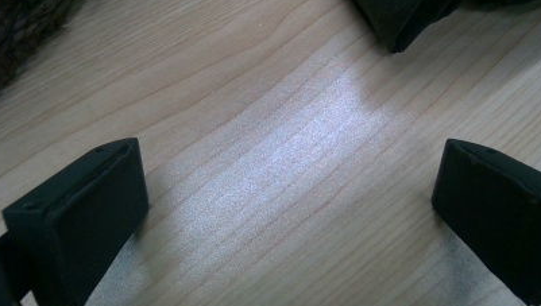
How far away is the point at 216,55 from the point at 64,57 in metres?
0.063

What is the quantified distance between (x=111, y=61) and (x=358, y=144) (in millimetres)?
105

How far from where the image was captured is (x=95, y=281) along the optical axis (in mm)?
65

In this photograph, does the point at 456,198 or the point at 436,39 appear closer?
the point at 456,198

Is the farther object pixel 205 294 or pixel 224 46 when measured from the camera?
pixel 224 46

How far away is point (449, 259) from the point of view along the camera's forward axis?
94 mm

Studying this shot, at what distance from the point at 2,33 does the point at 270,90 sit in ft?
0.318

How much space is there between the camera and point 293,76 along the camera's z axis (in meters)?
0.119

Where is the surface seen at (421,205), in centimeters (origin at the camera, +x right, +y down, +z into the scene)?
(5.2, 1.8, 10.1)

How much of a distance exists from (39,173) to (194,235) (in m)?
0.060

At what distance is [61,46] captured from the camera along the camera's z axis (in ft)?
0.401

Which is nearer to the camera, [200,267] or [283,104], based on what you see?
[200,267]

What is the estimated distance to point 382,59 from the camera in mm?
123

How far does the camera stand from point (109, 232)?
0.069m

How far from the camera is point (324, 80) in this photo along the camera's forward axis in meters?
0.118

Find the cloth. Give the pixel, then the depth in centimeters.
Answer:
(397, 15), 10.7 centimeters

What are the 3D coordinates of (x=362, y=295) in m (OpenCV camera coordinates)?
(0.028, 0.044, 0.090)

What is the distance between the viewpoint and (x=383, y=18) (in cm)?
11.2
